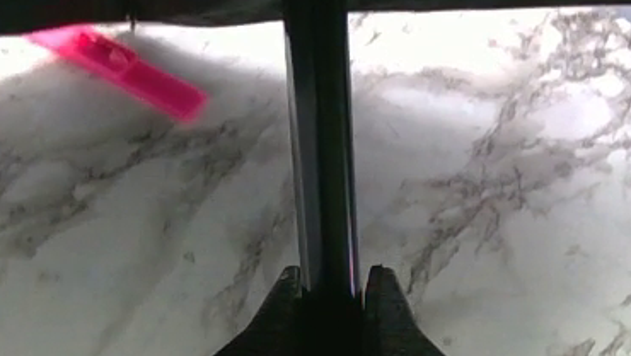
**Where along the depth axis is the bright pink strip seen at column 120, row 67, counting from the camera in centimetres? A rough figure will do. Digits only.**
52

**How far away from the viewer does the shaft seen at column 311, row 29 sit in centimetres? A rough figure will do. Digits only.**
11

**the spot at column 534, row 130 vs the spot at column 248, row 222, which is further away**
spot at column 534, row 130

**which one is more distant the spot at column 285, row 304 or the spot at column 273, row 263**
spot at column 273, row 263

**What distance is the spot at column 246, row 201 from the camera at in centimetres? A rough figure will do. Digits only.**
48

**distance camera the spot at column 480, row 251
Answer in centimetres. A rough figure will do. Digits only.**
49

